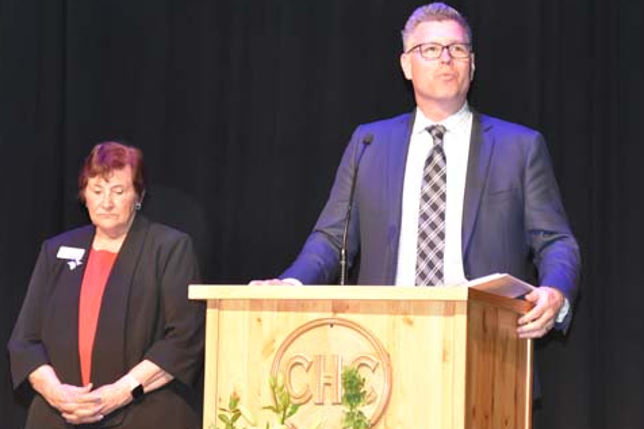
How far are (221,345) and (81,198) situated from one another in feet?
9.60

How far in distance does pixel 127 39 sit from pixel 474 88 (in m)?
1.54

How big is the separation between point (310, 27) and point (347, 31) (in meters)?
0.17

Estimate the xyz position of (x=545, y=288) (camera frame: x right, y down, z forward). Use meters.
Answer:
(0.53, 0.18, 5.76)

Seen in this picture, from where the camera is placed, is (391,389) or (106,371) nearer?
(391,389)

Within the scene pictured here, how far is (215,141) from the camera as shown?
9.57 metres

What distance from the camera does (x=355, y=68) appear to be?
30.6 feet

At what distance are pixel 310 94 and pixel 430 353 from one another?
4.41 m

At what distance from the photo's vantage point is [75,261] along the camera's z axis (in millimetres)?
7956

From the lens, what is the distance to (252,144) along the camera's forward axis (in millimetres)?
9487

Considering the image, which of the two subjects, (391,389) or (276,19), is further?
(276,19)

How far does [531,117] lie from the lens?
8.95 metres

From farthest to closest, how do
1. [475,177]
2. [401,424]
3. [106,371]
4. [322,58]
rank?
1. [322,58]
2. [106,371]
3. [475,177]
4. [401,424]

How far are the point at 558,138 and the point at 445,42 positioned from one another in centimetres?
236

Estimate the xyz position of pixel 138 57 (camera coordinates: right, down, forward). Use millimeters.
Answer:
(-737, -631, 9781)

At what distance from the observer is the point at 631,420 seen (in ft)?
28.0

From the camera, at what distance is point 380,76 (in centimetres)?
929

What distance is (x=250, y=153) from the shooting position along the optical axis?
9474 mm

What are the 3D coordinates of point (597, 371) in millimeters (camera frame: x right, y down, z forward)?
(982, 560, 8660)

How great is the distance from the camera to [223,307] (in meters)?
5.39

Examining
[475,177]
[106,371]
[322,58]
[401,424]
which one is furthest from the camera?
[322,58]

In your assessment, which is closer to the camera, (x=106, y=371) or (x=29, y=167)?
(x=106, y=371)

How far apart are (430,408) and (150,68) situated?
16.1ft
